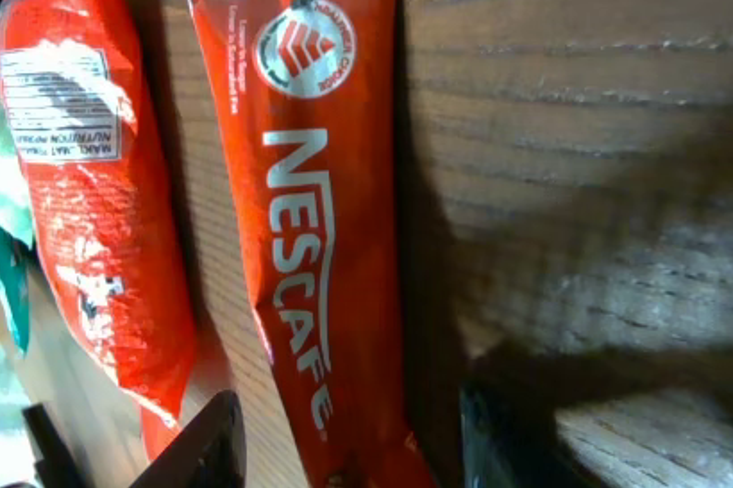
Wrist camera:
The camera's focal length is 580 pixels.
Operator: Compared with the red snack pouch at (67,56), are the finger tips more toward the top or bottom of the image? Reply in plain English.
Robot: The finger tips are nearer the bottom of the image than the red snack pouch at (67,56).
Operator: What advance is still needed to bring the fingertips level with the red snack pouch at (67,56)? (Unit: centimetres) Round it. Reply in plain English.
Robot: Looking down the gripper's axis, the fingertips are behind the red snack pouch at (67,56) by 8 cm.
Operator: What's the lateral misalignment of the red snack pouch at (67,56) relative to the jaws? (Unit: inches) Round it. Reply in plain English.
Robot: The lateral offset of the red snack pouch at (67,56) from the gripper fingertips is 3 in to the left.
